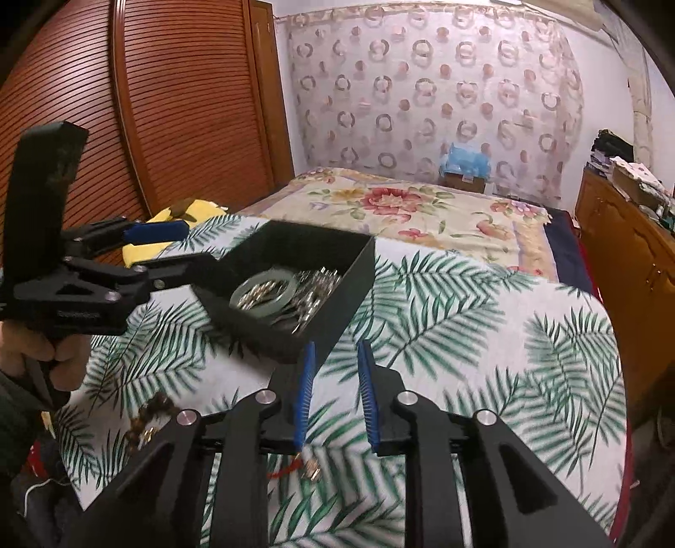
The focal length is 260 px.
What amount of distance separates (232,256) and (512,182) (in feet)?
6.722

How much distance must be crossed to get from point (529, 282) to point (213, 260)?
0.314m

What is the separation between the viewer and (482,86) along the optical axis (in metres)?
1.205

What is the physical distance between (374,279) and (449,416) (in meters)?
0.203

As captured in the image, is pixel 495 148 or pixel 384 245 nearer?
pixel 384 245

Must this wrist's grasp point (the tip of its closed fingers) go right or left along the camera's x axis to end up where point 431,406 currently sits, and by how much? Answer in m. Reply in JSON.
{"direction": "right", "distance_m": 0.029}

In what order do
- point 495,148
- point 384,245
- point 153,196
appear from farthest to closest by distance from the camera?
point 495,148, point 153,196, point 384,245

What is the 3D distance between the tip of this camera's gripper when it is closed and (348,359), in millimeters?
82

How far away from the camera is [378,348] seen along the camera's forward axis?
0.695ft

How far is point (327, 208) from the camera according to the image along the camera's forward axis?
3.617 ft

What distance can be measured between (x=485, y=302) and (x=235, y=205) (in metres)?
1.190

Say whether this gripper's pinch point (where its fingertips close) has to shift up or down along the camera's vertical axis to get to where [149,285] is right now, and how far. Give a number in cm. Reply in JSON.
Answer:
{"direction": "up", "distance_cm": 3.6}

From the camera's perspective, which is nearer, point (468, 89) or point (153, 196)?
point (153, 196)

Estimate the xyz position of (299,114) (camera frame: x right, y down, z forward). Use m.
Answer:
(-0.323, -1.500, 1.924)

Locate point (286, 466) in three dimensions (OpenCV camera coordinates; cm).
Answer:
(-3.4, 12.3, 14.3)

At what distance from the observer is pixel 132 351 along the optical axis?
0.741 ft

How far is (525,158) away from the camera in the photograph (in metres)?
1.352

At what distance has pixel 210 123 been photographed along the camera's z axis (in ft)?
2.823

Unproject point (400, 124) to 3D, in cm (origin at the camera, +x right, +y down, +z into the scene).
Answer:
(49.3, -122.6, 167.8)

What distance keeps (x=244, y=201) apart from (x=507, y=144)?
71.46 inches

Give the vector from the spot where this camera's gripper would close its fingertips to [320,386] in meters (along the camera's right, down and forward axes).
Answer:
(-0.013, 0.042, 0.061)

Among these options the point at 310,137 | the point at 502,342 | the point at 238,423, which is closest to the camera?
the point at 238,423

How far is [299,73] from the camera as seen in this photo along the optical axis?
164.5 centimetres

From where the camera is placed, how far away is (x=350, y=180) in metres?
1.315

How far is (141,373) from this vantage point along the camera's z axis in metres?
0.203

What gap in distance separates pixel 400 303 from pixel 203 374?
0.199 meters
